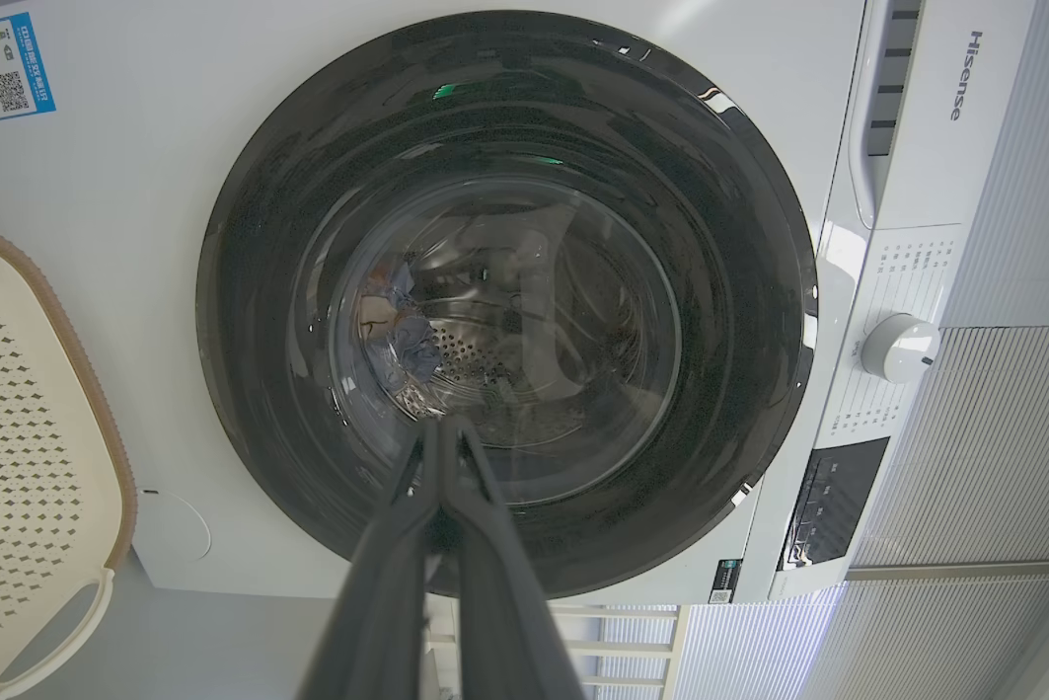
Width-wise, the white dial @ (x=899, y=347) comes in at 4.7 cm.
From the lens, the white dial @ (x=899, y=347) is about 33.9 cm away.
